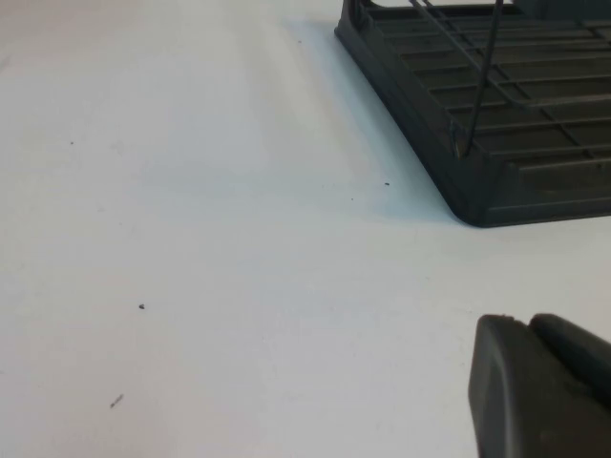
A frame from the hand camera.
Please report the distance between the lens and point <525, 349>.
10 centimetres.
What's the spatial distance between point <518, 336> and point <542, 202>?
27 centimetres.
Compute the norm of the vector from point <572, 395> to point <562, 365>.
1 centimetre.
Any idea how far point <556, 349> is from point <536, 372>?
1 centimetre.
For this image, determine the depth of point <518, 336>.
11 centimetres.
